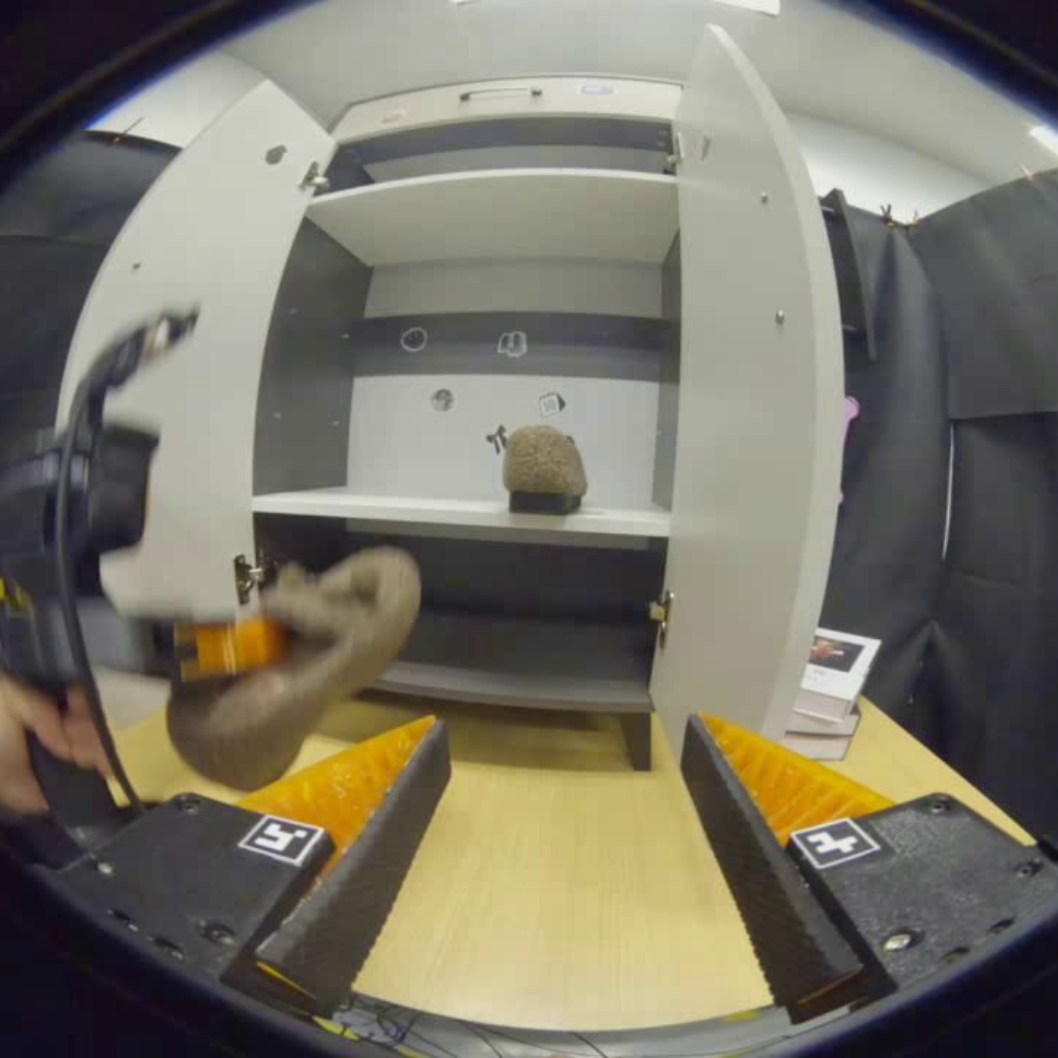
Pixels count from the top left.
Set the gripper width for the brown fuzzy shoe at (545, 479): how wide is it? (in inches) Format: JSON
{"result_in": 2.8}

